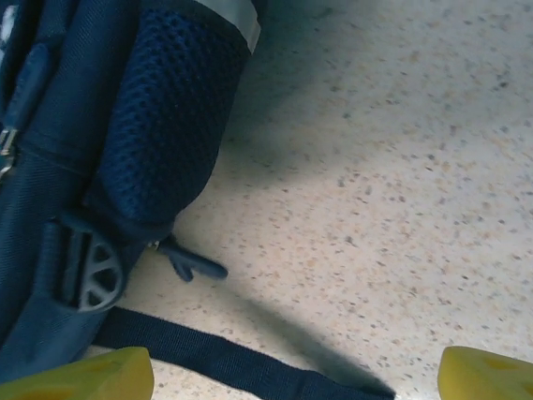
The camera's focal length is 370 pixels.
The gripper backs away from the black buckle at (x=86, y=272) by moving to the right.
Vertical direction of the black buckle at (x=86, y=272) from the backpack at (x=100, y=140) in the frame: down
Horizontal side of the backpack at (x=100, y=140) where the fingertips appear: right
